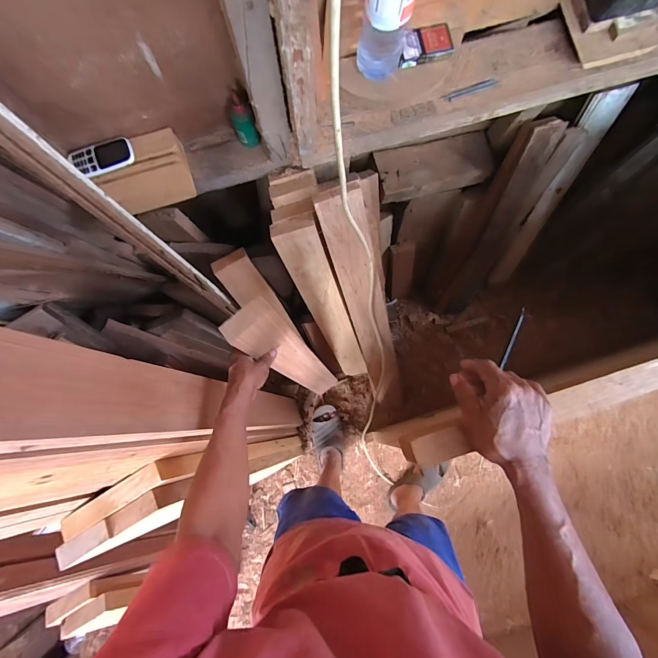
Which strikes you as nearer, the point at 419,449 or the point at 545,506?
the point at 545,506

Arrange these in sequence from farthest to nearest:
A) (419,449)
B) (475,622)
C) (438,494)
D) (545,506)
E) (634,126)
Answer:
(438,494) → (634,126) → (475,622) → (419,449) → (545,506)

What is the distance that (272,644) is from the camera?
27.7 centimetres

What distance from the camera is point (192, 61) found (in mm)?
484

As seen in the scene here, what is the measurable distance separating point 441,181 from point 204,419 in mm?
797

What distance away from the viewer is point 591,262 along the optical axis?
1.189m

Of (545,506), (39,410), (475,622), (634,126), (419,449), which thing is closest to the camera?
(39,410)

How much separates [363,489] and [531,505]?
1.030 m

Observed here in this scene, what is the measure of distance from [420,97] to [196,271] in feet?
1.779

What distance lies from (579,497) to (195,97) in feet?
5.660

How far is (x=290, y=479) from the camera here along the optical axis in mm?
1286

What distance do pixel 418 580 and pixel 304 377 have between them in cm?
56.2

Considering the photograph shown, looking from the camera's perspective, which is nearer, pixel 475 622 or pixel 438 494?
pixel 475 622

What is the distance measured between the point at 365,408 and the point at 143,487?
0.878 meters

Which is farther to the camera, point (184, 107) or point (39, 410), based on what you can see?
point (184, 107)

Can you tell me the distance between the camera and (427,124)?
61.6cm

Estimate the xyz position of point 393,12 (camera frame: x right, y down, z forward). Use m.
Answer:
(0.086, -0.424, 0.445)

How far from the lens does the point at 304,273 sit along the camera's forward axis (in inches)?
29.56

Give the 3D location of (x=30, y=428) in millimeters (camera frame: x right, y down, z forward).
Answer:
(-264, 88, 294)

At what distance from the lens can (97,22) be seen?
399 mm

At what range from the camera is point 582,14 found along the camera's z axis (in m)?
0.566

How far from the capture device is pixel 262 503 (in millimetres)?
1272

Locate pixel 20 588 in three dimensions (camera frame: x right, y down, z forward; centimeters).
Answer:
(-53.2, 44.7, 57.2)
